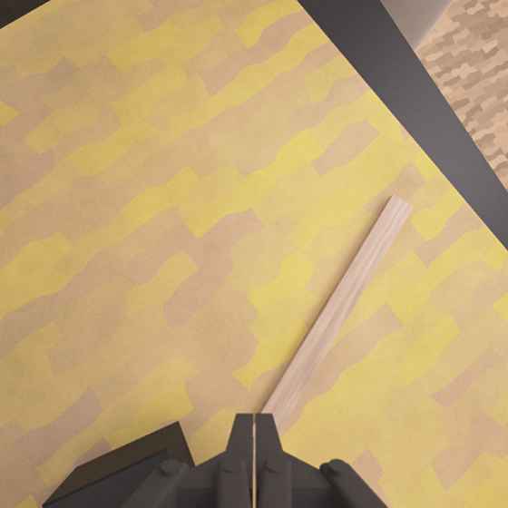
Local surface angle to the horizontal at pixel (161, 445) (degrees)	89
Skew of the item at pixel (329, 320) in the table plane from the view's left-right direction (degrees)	57
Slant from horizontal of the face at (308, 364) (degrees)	0
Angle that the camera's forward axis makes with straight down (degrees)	9
